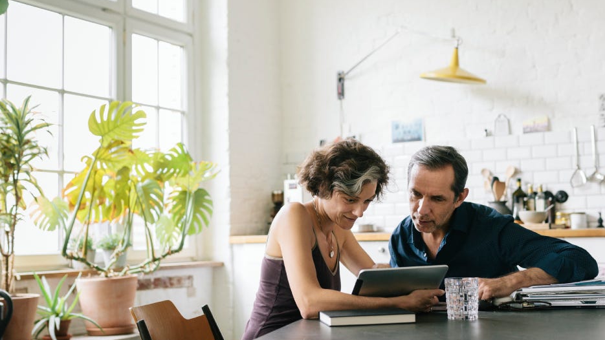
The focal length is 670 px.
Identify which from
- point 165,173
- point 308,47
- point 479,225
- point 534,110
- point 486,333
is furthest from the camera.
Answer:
point 308,47

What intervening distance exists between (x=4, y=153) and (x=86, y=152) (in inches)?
45.6

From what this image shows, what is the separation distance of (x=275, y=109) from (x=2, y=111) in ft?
9.59

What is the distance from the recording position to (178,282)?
4641 millimetres

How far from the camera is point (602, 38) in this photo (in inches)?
184

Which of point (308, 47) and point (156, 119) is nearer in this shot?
point (156, 119)

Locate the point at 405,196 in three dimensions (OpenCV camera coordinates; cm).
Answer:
(79, 20, 514)

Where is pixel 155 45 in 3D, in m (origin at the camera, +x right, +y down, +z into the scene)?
(-1.07, -0.91, 4.94)

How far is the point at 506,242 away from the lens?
2.35 meters

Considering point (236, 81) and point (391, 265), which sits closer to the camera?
point (391, 265)

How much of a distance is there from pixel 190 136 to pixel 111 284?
1832 mm

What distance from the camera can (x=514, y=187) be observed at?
4.76 m

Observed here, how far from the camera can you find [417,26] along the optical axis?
5326mm

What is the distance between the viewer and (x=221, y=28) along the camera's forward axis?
5223 mm

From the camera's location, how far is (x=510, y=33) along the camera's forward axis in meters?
4.96

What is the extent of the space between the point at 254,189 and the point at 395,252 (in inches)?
115

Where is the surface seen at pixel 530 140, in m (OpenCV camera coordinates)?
(1.63, -0.21, 4.78)

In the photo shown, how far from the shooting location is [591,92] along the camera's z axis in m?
4.66

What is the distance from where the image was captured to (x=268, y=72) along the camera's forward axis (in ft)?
18.7

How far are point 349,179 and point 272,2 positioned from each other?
12.7 feet

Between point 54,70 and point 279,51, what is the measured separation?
89.5 inches

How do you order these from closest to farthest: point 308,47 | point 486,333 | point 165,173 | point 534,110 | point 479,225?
point 486,333 → point 479,225 → point 165,173 → point 534,110 → point 308,47
